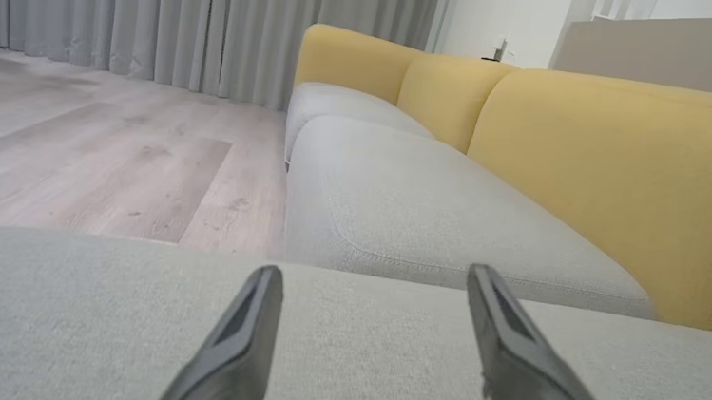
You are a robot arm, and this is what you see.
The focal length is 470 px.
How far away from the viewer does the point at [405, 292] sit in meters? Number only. 0.42
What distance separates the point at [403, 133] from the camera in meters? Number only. 1.50
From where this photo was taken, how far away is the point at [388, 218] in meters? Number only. 0.69
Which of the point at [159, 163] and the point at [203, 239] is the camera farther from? point at [159, 163]
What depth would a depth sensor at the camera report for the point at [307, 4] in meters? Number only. 3.50
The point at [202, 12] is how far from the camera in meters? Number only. 3.41
